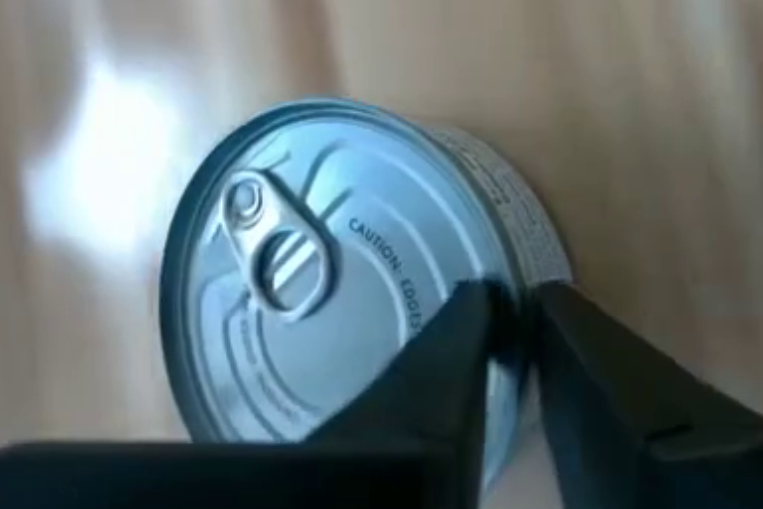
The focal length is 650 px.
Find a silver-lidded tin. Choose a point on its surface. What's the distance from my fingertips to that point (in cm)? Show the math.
Where the fingertips would meet: at (516, 316), depth ≈ 11.0 cm
Silver-lidded tin: at (354, 207), depth ≈ 11.3 cm
Ahead = object depth - fingertip depth = 11.3 - 11.0 = 0.3 cm
Right of the fingertips ≈ -2.8 cm
Down from the fingertips ≈ -1.8 cm
Distance = √(ahead² + right² + down²) = √(0.3² + (-2.8)² + (-1.8)²) = 3.3 cm
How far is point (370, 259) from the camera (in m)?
0.11
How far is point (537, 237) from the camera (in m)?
0.12
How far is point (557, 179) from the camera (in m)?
0.13
